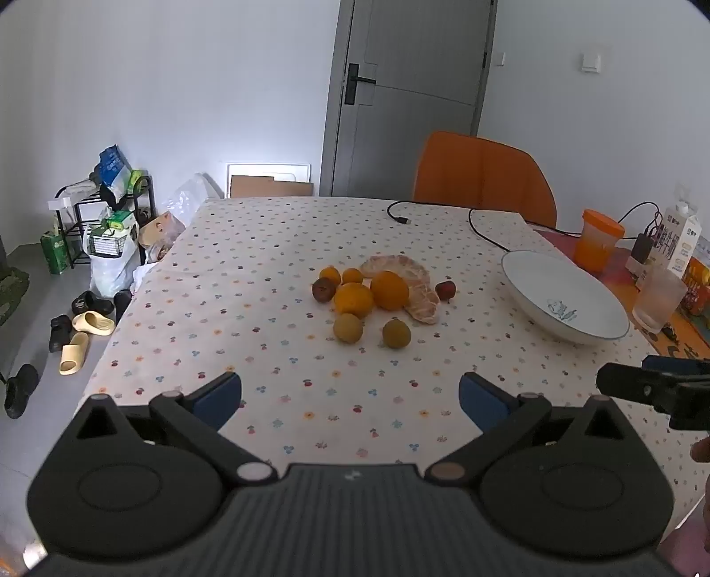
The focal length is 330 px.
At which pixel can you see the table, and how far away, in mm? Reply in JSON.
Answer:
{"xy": [266, 248], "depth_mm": 446}

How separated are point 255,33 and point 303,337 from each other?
1756 mm

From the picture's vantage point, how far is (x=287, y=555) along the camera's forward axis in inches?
1.52

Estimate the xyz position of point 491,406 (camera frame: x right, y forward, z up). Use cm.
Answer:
(4.9, 10.4, -3.8)

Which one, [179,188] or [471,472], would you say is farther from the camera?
[179,188]

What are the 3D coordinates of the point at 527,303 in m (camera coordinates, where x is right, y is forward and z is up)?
(0.203, 0.346, -0.008)

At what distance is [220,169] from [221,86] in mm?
482

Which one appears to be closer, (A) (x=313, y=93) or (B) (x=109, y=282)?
(B) (x=109, y=282)

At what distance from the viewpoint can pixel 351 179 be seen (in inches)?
71.49

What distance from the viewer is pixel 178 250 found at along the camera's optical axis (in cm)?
41.4

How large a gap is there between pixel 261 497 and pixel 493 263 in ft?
1.670

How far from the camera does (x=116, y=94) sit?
1.246 meters

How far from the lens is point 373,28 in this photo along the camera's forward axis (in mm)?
1321

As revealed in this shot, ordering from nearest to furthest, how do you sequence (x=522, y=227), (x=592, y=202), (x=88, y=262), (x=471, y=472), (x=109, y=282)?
(x=471, y=472) → (x=522, y=227) → (x=592, y=202) → (x=109, y=282) → (x=88, y=262)

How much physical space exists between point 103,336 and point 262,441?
4.873ft

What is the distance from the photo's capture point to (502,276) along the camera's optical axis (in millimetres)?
461

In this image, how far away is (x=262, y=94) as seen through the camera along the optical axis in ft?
4.812

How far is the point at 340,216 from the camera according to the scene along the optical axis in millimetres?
566
